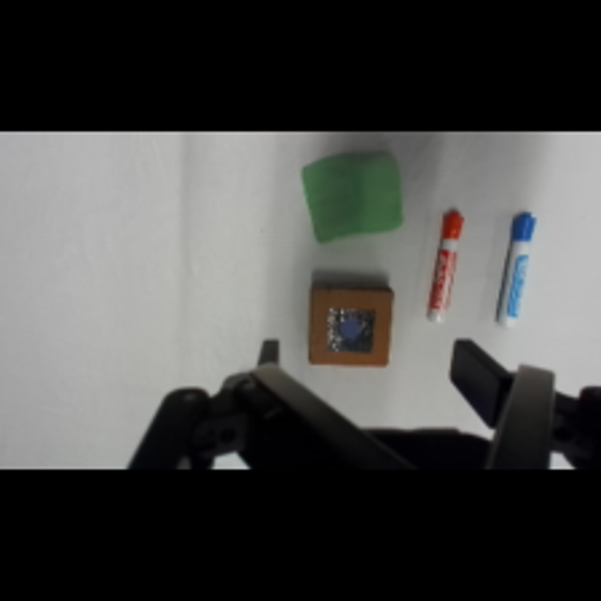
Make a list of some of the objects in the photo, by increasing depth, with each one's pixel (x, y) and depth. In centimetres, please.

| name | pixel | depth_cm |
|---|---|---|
| green cloth | [344, 194] | 33.1 |
| brown square box | [379, 299] | 36.0 |
| red marker | [452, 226] | 36.2 |
| blue marker | [511, 304] | 37.6 |

